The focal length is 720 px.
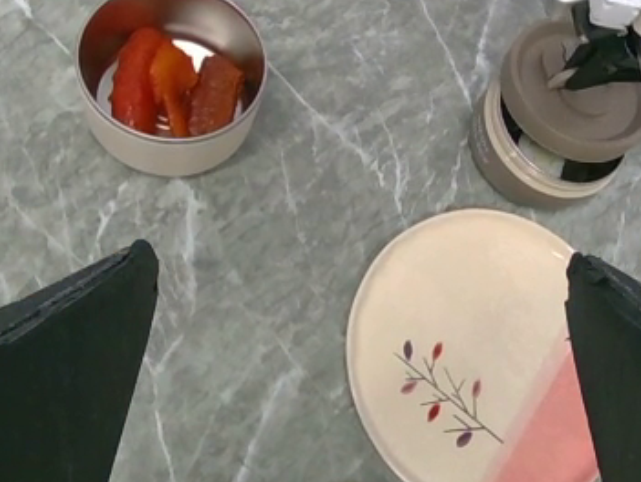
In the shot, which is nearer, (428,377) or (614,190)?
(428,377)

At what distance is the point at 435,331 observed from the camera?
48.9 centimetres

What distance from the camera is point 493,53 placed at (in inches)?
22.89

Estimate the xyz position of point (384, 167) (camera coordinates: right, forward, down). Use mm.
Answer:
(48, 527, -55)

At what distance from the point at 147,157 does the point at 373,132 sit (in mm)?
169

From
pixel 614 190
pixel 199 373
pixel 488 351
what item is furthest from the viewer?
pixel 614 190

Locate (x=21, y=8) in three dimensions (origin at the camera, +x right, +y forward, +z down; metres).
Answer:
(-0.208, 0.504, -0.162)

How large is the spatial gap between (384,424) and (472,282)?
0.118 m

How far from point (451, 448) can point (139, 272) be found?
36.7cm

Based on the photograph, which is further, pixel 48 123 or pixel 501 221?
pixel 501 221

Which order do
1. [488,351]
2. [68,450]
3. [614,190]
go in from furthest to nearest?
[614,190]
[488,351]
[68,450]

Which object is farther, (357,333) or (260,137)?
(260,137)

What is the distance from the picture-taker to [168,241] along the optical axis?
47.7 centimetres

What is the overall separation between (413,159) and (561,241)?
0.414ft

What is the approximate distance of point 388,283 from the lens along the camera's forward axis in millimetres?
491

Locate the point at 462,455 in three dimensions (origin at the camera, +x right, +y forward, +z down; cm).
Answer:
(9.3, 46.7, 13.8)

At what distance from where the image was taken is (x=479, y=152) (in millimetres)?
530

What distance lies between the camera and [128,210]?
478 millimetres

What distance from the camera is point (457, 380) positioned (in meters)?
0.482

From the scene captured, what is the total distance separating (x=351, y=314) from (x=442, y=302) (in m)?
0.069

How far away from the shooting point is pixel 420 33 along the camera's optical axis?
1.874ft

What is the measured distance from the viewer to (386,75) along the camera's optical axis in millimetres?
552

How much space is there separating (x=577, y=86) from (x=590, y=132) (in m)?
0.034
